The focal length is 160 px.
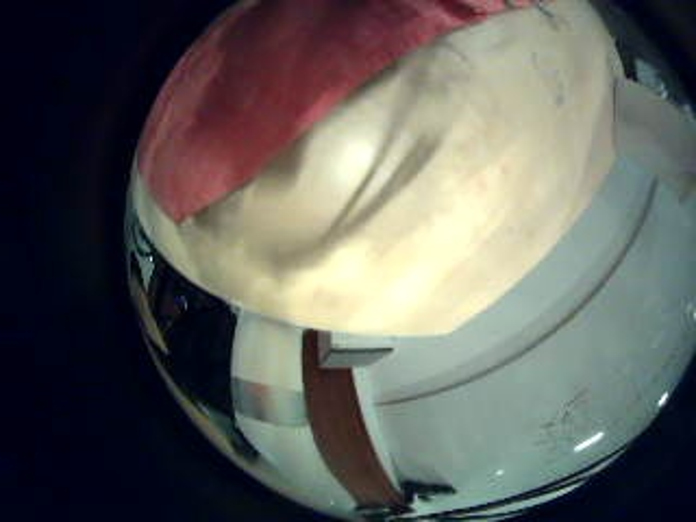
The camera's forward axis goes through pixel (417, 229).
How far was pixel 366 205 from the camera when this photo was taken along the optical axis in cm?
9.6

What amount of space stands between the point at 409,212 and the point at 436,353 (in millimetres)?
969

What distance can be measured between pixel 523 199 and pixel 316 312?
23.9 centimetres

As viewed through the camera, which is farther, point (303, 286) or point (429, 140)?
point (303, 286)

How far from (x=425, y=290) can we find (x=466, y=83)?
0.186 m

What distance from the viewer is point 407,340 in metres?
0.933

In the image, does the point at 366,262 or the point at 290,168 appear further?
the point at 366,262

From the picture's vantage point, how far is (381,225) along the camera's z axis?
0.356 ft

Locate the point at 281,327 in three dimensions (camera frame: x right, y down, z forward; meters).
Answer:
(-0.163, 0.117, 0.138)

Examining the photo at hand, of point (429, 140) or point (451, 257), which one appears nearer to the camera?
point (429, 140)

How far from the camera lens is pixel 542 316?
51.7 cm

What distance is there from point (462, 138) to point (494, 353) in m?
0.852

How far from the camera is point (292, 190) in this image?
0.246ft

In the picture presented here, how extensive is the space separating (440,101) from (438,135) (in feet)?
0.064

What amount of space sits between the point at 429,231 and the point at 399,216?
30 mm

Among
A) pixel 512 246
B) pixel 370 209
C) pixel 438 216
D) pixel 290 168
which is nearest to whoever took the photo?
pixel 290 168

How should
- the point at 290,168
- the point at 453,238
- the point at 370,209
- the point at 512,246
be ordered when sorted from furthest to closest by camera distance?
1. the point at 512,246
2. the point at 453,238
3. the point at 370,209
4. the point at 290,168

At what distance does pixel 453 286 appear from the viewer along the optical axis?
0.193 m

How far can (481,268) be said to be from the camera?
0.627ft

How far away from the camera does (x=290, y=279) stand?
10.8 centimetres

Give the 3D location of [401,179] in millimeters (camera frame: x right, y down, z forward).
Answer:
(-10, -30, 94)

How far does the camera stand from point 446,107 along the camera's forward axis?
76mm

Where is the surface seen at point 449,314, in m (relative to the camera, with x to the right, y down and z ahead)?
(0.053, 0.142, 0.253)
